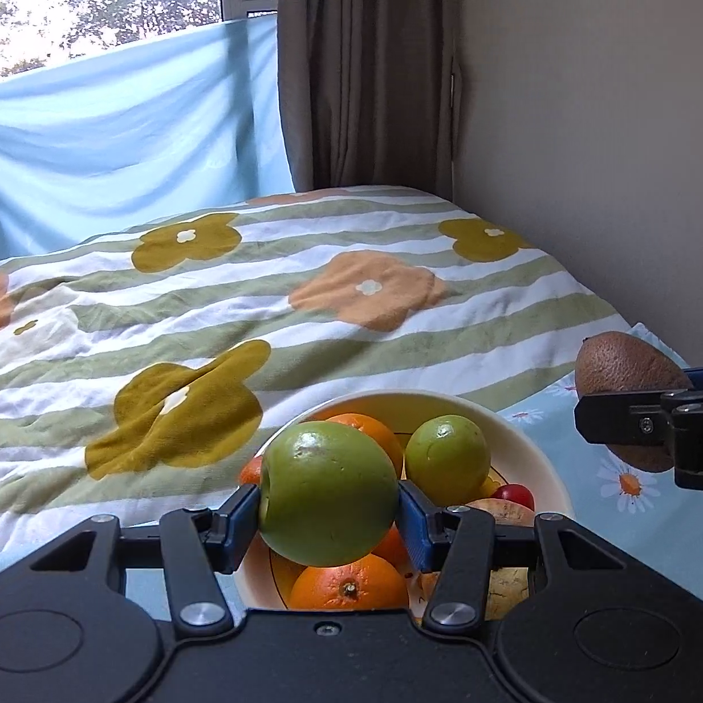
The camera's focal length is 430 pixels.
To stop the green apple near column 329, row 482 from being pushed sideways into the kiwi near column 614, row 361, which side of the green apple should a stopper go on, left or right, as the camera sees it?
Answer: Right.
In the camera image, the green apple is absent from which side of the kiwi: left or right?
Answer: Right.
